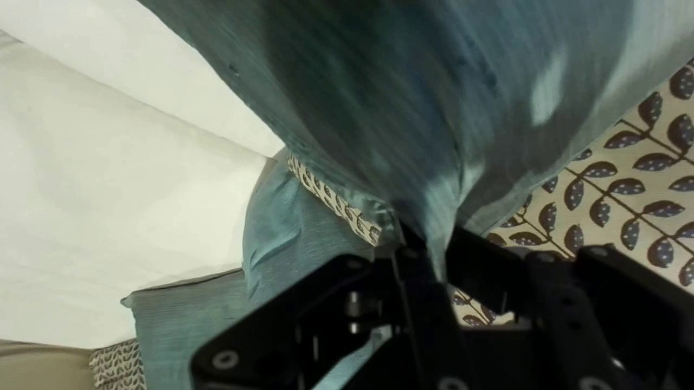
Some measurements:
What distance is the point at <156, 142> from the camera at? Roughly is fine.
62 cm
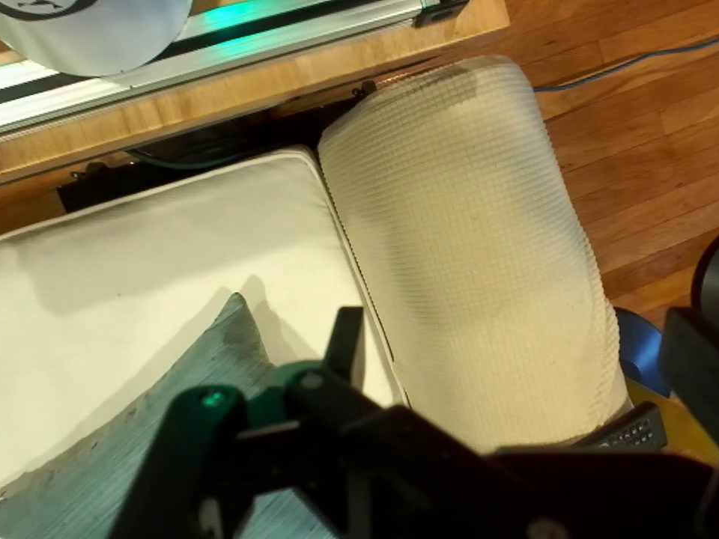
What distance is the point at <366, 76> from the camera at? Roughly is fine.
48 cm
